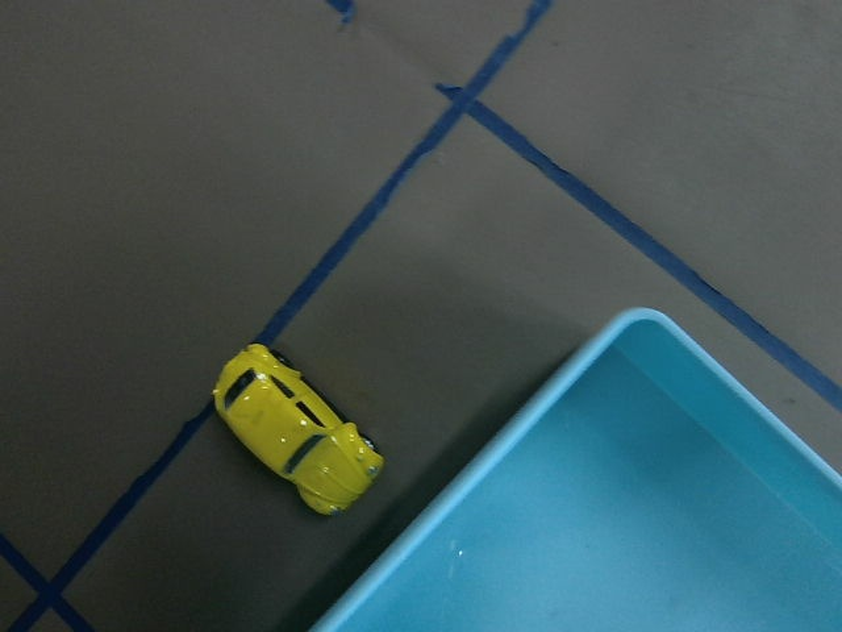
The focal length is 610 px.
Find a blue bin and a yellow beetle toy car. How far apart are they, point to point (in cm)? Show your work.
Blue bin: at (645, 499), depth ≈ 34.0 cm
Yellow beetle toy car: at (276, 414), depth ≈ 33.0 cm
Difference in the image plane ≈ 20.9 cm
Depth difference = 34.0 − 33.0 = 1.0 cm
Distance = √(difference in the image plane² + depth difference²) = √(20.9² + 1.0²) = 20.9 cm
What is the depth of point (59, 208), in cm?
39.1
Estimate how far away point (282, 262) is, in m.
0.370
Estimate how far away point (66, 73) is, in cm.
39.5
